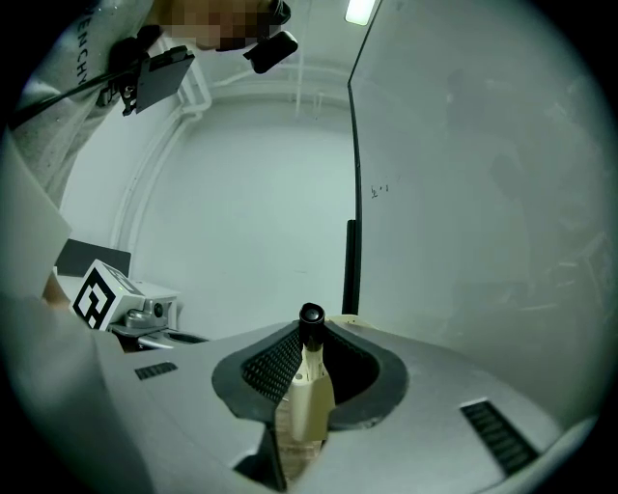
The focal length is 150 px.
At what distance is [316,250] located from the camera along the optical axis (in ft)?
4.408

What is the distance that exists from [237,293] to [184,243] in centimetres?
79.3

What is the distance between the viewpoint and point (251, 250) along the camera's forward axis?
4.287 ft

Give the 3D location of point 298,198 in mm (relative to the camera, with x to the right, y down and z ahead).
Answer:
(-107, -479, 1415)

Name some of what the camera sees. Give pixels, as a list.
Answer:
- whiteboard marker (308, 392)

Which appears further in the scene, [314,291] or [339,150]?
[339,150]

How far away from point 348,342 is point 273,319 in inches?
53.05

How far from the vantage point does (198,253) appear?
1.264m

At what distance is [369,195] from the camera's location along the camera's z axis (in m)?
0.229

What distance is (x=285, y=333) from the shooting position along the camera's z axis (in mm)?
89

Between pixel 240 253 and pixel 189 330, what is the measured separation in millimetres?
1016

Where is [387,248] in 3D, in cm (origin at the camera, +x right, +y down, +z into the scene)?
(9.9, 0.3, 17.3)

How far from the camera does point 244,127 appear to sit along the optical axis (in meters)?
1.544

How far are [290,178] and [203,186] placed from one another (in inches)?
39.48

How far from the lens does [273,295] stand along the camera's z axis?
1257 mm

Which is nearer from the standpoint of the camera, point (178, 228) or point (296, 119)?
point (178, 228)

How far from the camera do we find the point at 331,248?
135.5 cm

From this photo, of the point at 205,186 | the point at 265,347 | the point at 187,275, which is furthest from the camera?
the point at 205,186
